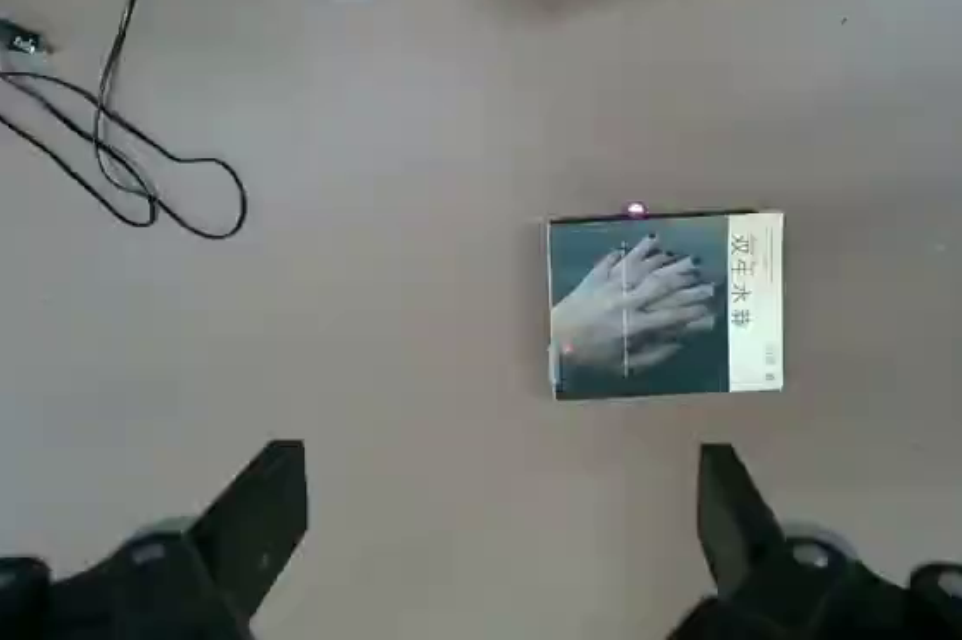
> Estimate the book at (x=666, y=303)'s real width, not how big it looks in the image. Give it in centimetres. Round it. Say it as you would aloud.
Twenty-one centimetres
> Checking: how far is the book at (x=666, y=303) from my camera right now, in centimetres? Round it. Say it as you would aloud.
Sixty centimetres
